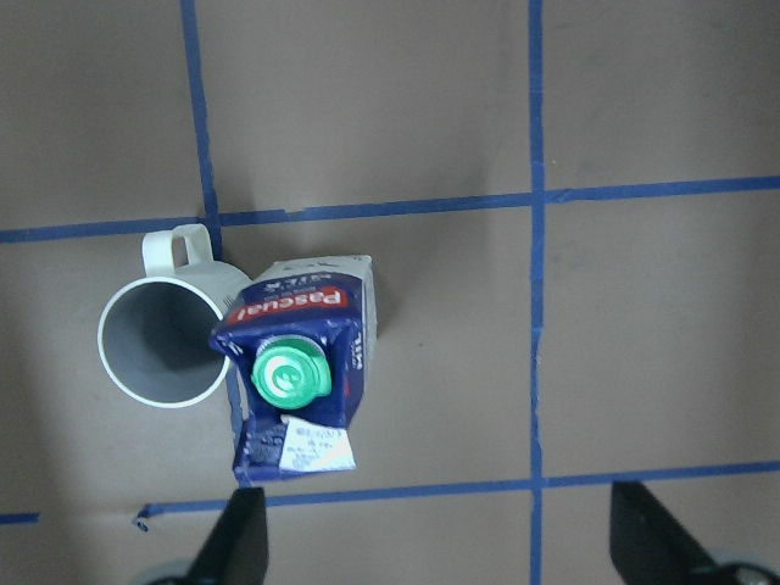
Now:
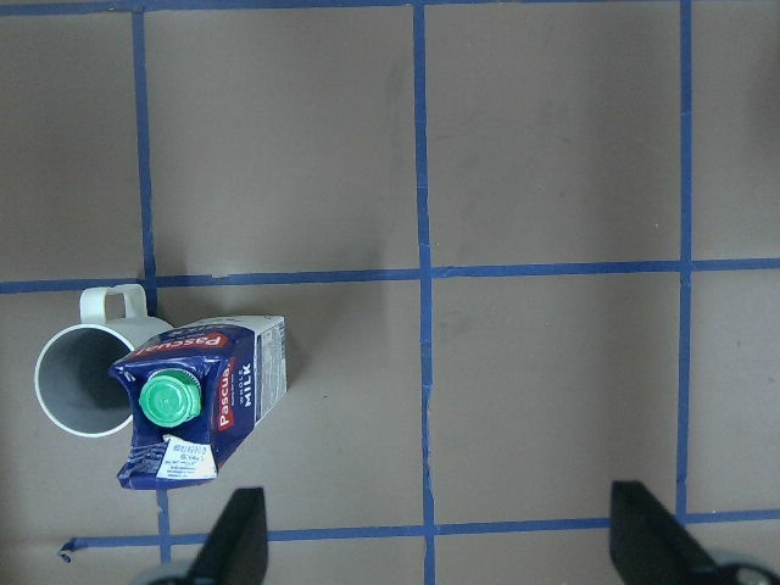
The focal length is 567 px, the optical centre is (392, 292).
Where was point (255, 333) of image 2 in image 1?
[362, 281]
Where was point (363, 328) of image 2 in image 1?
[464, 265]
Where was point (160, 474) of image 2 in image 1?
[283, 464]
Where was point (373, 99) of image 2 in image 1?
out of view
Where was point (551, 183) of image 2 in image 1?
[693, 81]
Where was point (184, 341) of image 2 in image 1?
[295, 299]
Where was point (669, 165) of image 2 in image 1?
out of view
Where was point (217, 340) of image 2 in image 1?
[337, 297]
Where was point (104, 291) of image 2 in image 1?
[169, 237]
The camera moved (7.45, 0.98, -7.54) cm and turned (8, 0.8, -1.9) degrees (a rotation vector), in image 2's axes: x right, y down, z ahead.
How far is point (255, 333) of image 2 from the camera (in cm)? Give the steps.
Same point in image 1: (362, 281)
Lens distortion: small
Corrected for the turn = (362, 281) rotated by (-8, -0.8, 1.9) degrees = (353, 359)
Shift in x = 353 − 255 = 98 px
Pixels from centre = 353 − 392 = -39 px
Depth = (focal length × move right − pixels from centre × move ahead) / shift = (567 × 7.45 − (-39) × (-7.54)) / 98 = (4224.15 − 294.06) / 98 = 3930.09 / 98 = 40.1 cm
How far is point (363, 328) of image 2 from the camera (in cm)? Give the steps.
Same point in image 1: (464, 265)
Lens distortion: small
Corrected for the turn = (464, 265) rotated by (-8, -0.8, 1.9) degrees = (456, 347)
Shift in x = 456 − 363 = 93 px
Pixels from centre = 456 − 392 = 64 px
Depth = (focal length × move right − pixels from centre × move ahead) / shift = (567 × 7.45 − 64 × (-7.54)) / 93 = (4224.15 − (-482.56)) / 93 = 4706.71 / 93 = 50.6 cm
